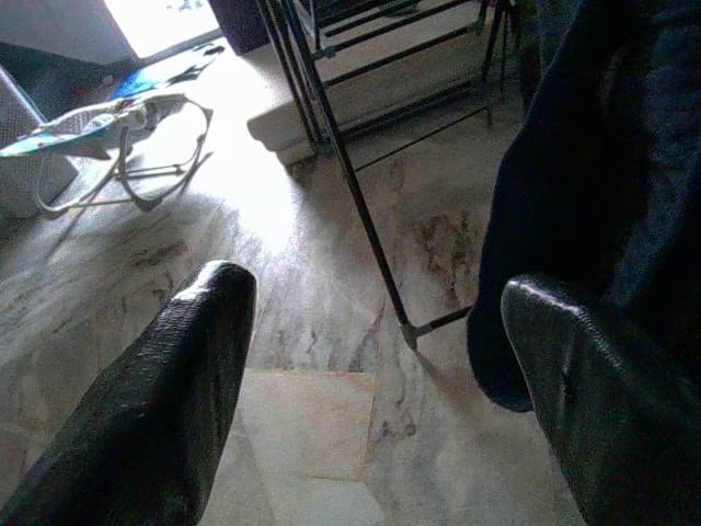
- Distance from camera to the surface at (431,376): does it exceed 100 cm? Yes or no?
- No
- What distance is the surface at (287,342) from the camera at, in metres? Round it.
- About 0.97 m
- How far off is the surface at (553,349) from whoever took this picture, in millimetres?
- About 79 mm
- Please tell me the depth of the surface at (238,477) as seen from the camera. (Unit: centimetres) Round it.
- About 80 cm
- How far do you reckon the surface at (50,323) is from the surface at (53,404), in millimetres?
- About 291 mm
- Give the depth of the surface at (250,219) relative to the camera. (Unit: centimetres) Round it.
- About 129 cm
